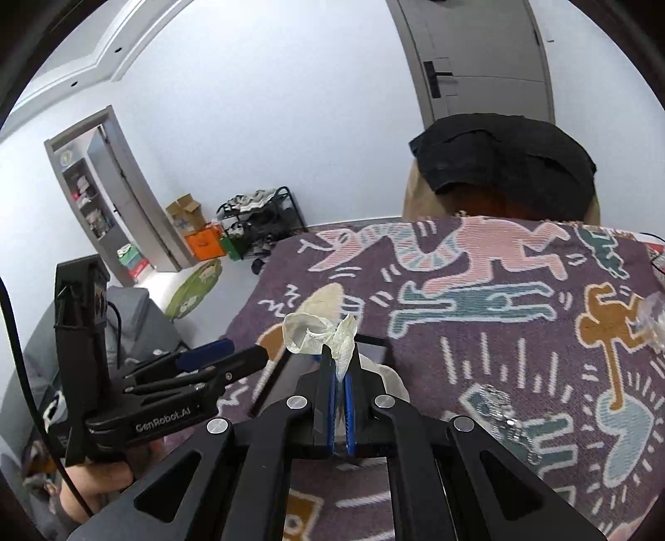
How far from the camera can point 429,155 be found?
499 millimetres

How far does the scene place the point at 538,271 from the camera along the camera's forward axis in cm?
28.8

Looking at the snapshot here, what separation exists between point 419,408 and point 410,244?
269 millimetres

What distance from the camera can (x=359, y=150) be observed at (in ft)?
4.863

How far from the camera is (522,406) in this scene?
18.2 centimetres

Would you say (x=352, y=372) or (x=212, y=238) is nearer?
(x=352, y=372)

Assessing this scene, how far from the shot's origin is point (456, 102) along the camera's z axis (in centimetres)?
106.9

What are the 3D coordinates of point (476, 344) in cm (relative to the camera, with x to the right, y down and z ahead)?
(15.8, 6.5, 25.3)

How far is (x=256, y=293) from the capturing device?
43.5cm

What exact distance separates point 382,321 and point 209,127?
2.078 metres

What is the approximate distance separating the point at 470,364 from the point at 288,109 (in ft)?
5.737

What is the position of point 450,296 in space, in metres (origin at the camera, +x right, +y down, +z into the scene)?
(0.149, 0.014, 0.313)

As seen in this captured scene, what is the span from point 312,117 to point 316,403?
1733 mm

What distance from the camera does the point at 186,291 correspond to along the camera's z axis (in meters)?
2.128

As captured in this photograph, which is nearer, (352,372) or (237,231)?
(352,372)

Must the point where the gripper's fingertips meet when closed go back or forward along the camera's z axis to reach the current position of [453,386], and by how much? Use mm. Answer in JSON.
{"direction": "forward", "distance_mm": 100}

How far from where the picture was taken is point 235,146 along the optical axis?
64.77 inches

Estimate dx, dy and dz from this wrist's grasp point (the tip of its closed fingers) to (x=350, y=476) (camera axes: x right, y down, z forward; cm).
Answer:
(1.2, 14.1, 6.3)

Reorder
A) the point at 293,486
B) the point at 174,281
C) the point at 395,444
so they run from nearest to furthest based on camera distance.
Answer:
the point at 395,444, the point at 293,486, the point at 174,281

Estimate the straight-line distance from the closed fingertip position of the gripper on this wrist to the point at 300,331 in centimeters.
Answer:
2.5

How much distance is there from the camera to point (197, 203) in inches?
83.53

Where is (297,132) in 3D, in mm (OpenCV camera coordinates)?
(-264, -1030, 1486)

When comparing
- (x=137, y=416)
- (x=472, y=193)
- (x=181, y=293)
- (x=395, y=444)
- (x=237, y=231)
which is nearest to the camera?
(x=395, y=444)

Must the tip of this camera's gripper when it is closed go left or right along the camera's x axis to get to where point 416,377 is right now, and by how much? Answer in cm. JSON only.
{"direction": "right", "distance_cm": 8.4}

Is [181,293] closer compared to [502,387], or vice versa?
[502,387]

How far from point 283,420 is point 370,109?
5.404ft

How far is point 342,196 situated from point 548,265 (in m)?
1.629
